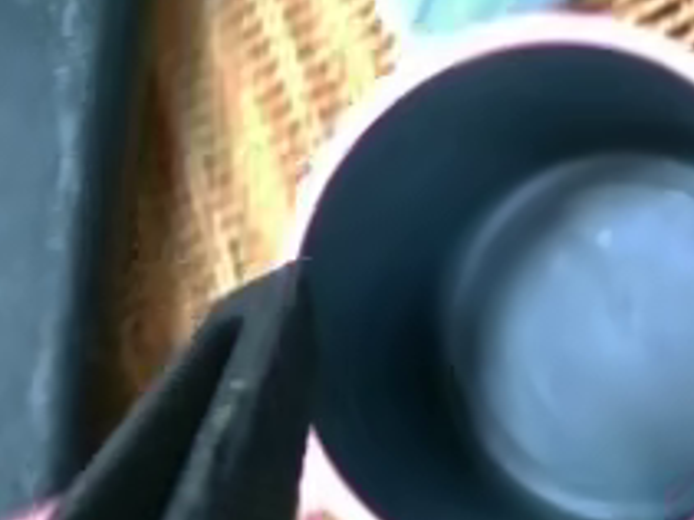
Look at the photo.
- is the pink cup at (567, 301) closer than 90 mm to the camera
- no
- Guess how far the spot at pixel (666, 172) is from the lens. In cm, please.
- 18.4 cm
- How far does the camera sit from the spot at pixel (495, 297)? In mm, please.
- 193 mm
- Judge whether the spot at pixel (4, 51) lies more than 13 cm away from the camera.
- yes
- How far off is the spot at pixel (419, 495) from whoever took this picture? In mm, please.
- 165 mm
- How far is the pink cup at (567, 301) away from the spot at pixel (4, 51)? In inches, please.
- 4.5 in
